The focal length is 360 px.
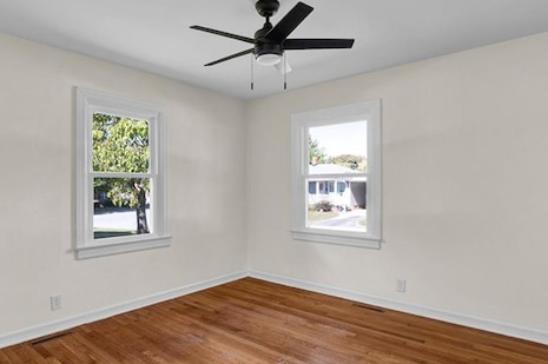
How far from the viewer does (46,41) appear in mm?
3019

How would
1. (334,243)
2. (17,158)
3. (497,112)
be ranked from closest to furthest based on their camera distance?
(17,158)
(497,112)
(334,243)

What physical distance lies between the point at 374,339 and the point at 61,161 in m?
3.24

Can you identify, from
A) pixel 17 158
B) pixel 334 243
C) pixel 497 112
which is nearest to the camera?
pixel 17 158

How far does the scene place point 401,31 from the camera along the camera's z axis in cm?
307

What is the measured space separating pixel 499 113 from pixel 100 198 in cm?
390

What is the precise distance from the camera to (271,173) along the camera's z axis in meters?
5.01

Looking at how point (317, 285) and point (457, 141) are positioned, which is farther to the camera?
point (317, 285)

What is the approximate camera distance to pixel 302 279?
4.65 meters

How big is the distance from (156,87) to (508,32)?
135 inches

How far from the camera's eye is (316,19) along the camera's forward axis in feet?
9.25

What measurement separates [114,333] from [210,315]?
95 cm

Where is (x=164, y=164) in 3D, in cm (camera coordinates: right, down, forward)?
(-129, -20, 407)

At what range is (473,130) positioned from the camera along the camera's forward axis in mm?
3513

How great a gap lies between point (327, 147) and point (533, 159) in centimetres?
206

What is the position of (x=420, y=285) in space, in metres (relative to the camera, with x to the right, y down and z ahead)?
(1.49, 1.07, 3.78)

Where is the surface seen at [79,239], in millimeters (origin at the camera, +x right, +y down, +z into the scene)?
(-1869, 554, 3256)

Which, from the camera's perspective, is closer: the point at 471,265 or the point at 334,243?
the point at 471,265

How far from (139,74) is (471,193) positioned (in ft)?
11.8

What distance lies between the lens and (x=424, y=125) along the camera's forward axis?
379cm

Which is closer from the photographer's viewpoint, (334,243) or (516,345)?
(516,345)

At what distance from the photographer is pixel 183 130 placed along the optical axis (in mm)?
4334

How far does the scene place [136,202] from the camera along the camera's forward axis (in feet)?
12.8
